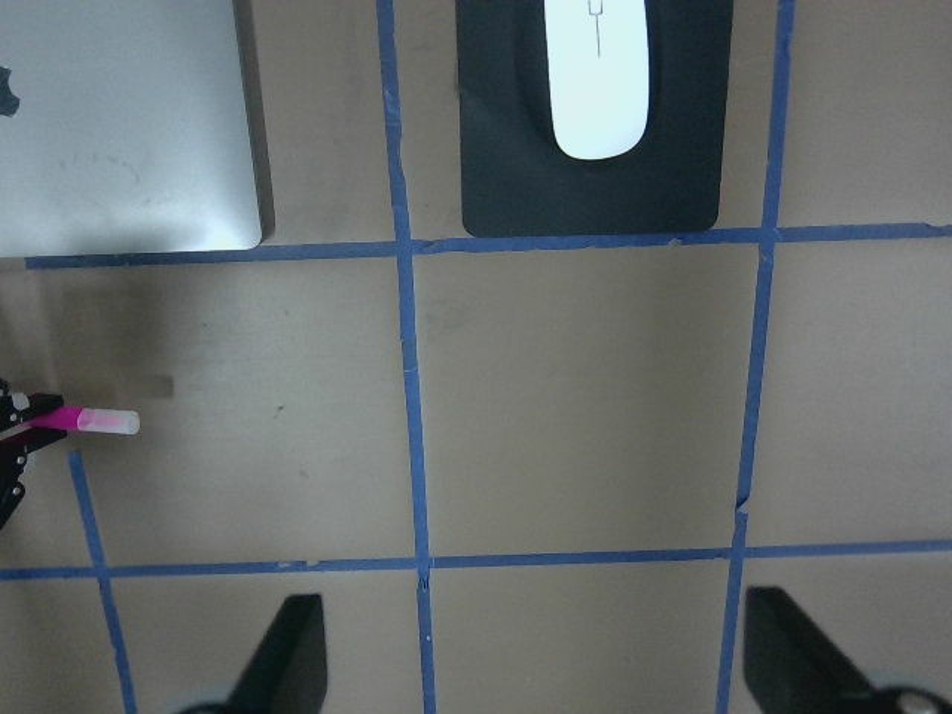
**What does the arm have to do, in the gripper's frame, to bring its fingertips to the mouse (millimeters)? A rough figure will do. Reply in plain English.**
About 55 mm to the right, 213 mm up and 259 mm forward.

